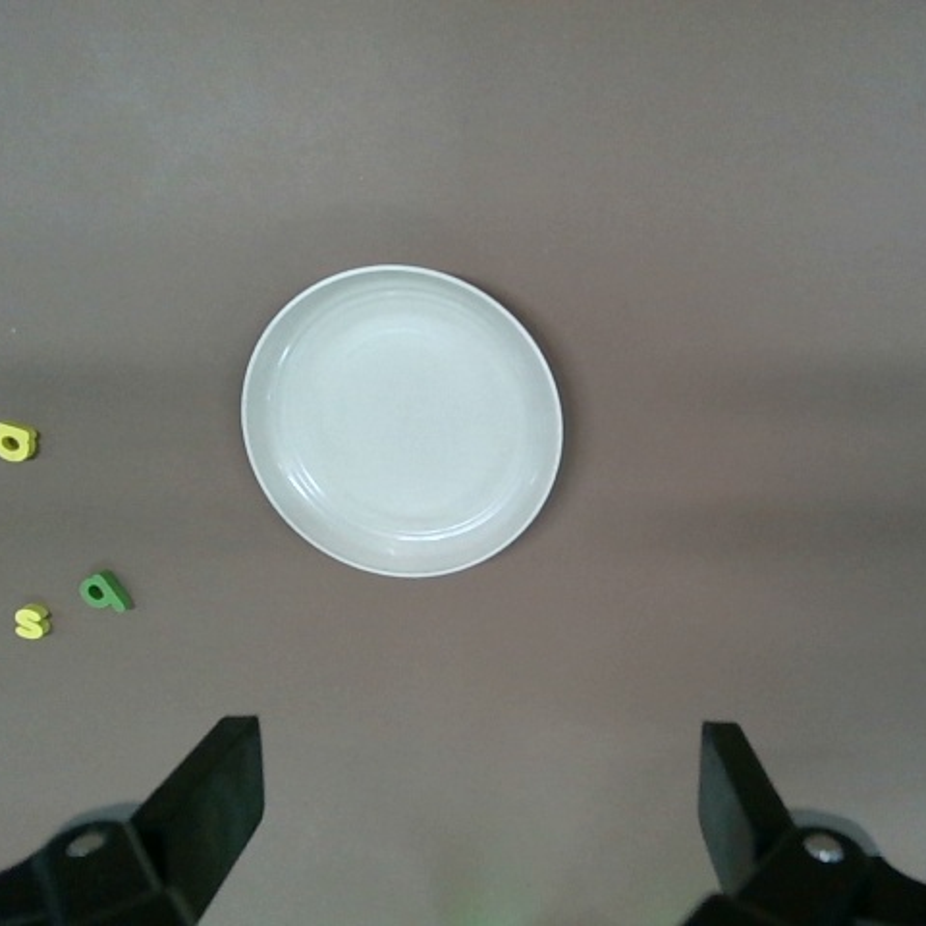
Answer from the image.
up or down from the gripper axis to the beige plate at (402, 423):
up
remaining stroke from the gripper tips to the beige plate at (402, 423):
0.32 m
